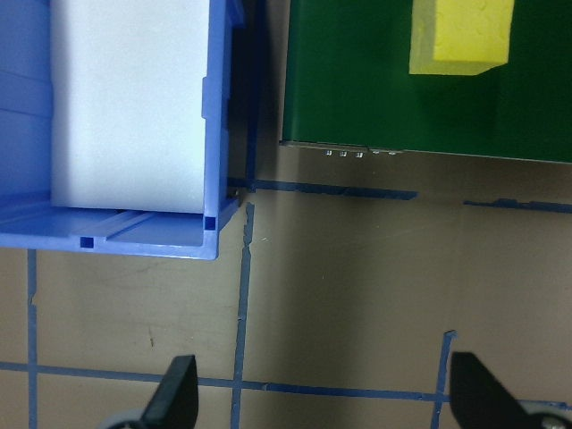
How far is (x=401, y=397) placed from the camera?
0.489m

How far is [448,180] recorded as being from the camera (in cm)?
45.0

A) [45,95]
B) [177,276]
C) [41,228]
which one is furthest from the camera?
[177,276]

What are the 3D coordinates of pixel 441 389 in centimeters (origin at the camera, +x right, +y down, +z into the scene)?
(18.0, 20.6, 48.8)

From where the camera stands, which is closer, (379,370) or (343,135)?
(343,135)

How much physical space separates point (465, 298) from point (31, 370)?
1.689 feet

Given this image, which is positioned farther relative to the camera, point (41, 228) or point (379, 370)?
point (379, 370)

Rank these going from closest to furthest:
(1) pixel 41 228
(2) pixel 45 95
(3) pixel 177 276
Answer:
(1) pixel 41 228, (2) pixel 45 95, (3) pixel 177 276

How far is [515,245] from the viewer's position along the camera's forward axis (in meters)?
0.460

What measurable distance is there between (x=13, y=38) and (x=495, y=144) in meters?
0.437

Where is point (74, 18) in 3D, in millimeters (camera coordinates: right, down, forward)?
(-210, -192, 402)

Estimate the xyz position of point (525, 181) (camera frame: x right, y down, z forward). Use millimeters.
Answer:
(256, -36, 449)

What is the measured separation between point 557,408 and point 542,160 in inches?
12.41

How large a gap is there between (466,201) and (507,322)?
0.492ft

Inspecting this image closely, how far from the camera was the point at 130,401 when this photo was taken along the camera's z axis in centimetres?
49.5

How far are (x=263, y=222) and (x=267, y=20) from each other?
0.694 feet

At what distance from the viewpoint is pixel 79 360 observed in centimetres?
48.7

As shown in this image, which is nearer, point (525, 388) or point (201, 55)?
point (201, 55)

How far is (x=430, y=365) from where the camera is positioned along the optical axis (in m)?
0.483

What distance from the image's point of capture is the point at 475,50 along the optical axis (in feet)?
0.999

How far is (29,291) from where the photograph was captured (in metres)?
0.475

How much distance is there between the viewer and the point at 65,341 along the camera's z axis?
484 mm

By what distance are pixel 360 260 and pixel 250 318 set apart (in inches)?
5.62
